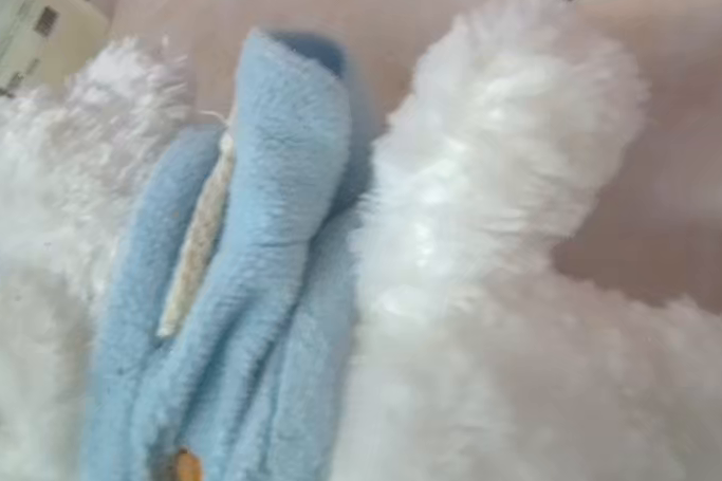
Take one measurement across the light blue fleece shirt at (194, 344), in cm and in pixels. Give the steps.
Real size ≈ 5.3 cm
Opposite edges: (99, 329), (345, 369)
Apparent size = √((345 − 99)² + (369 − 329)²) = 249 px
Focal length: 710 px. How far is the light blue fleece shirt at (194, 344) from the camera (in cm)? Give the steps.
Distance from the camera = focal length × real size / apparent size = 710 × 5.3 / 249 = 15.1 cm
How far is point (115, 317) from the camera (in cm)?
14.9
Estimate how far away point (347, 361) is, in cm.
14.4
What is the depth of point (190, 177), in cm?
15.5
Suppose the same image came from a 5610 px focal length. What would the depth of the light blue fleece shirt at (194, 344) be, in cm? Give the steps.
Distance from the camera = focal length × real size / apparent size = 5610 × 5.3 / 249 = 119.4 cm
